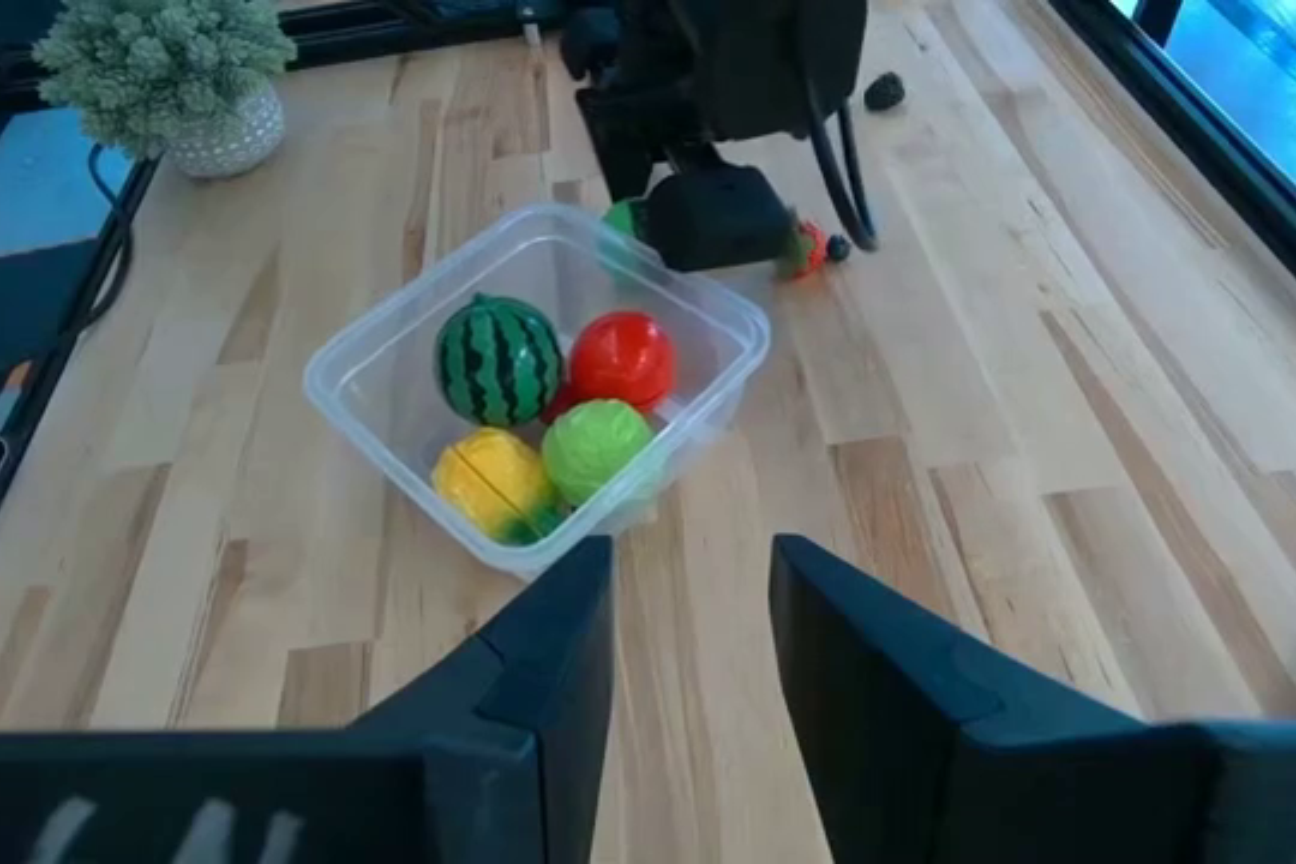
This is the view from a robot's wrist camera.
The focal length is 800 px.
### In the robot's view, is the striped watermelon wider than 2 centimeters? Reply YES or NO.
YES

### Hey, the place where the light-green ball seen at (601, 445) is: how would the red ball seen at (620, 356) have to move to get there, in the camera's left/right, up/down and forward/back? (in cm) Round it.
left: 1 centimeter; down: 4 centimeters; back: 3 centimeters

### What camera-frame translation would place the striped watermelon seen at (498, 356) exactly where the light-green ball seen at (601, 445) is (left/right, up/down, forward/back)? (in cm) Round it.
right: 5 centimeters; down: 4 centimeters; back: 2 centimeters

